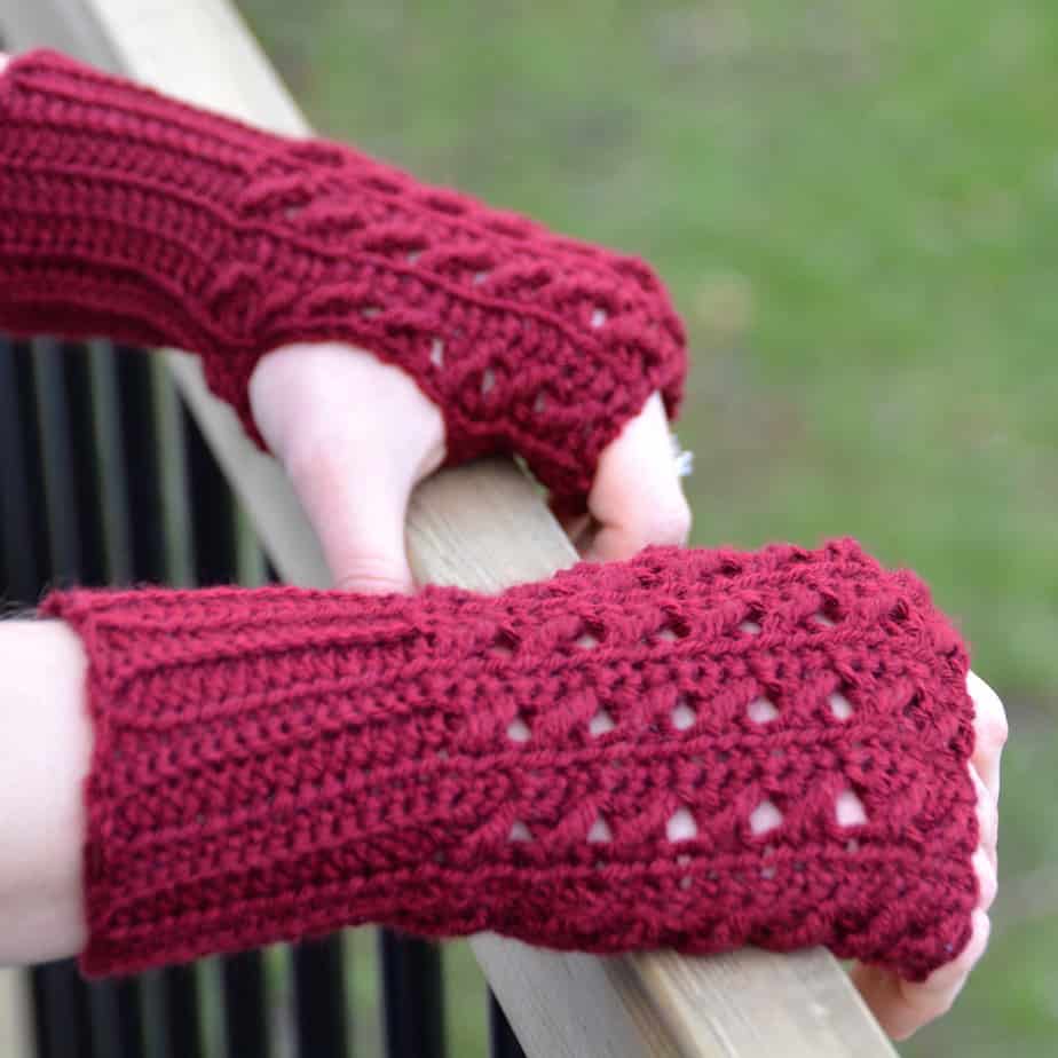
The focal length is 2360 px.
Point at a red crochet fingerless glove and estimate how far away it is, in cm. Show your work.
Pixel: (538, 762)
Opposite edges: (92, 768), (971, 748)
Apparent size = sqrt((971 - 92)^2 + (768 - 748)^2) = 879 px
Physical size ≈ 19.0 cm
Depth = focal length * physical size / apparent size = 2360 * 19.0 / 879 = 51.0 cm
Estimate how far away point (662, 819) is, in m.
0.506
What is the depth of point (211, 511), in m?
0.726
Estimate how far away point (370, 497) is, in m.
0.594
